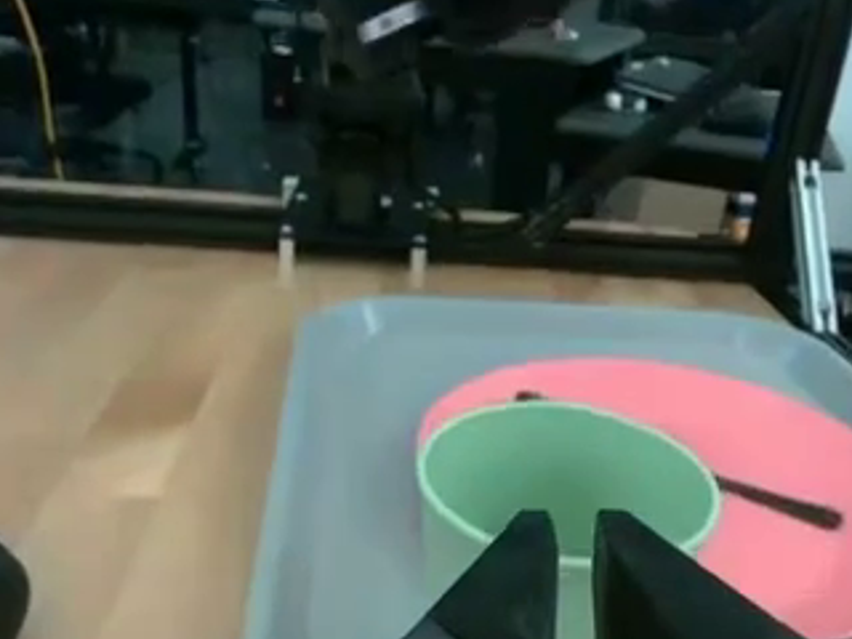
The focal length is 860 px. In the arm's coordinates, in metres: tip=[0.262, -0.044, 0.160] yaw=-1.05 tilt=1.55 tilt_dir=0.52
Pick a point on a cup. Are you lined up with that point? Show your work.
Cup: pixel (547, 456)
Where the gripper would land if lowered vertically: below the image
Error right in the image: about 0.012 m
Error up in the image: about 0.145 m
Image right, in the arm's axes = (cos(yaw), sin(yaw)) = (cos(-1.05), sin(-1.05)) = (0.498, -0.867)
Image up, in the arm's axes = (-sin(yaw), cos(yaw)) = (0.867, 0.498)
Move = error right * image right + error up * image up = 0.012 * (0.498, -0.867) + 0.145 * (0.867, 0.498) = (0.132, 0.062) m
Target = tip + move = (0.262, -0.044) + (0.132, 0.062) = (0.394, 0.018) m
Length of the move = sqrt(0.132^2 + 0.062^2) = 0.146 m
Lined up (within 0.02 m)? 0.146 >= 0.02, so no
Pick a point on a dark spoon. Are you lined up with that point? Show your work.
Dark spoon: pixel (818, 515)
Where the gripper would land if lowered vertically: below the image
Error right in the image: about 0.171 m
Error up in the image: about 0.289 m
Image right, in the arm's axes = (cos(yaw), sin(yaw)) = (cos(-1.05), sin(-1.05)) = (0.498, -0.867)
Image up, in the arm's axes = (-sin(yaw), cos(yaw)) = (0.867, 0.498)
Move = error right * image right + error up * image up = 0.171 * (0.498, -0.867) + 0.289 * (0.867, 0.498) = (0.336, -0.004) m
Target = tip + move = (0.262, -0.044) + (0.336, -0.004) = (0.598, -0.048) m
Length of the move = sqrt(0.336^2 + (-0.004)^2) = 0.336 m
Lined up (within 0.02 m)? 0.336 >= 0.02, so no
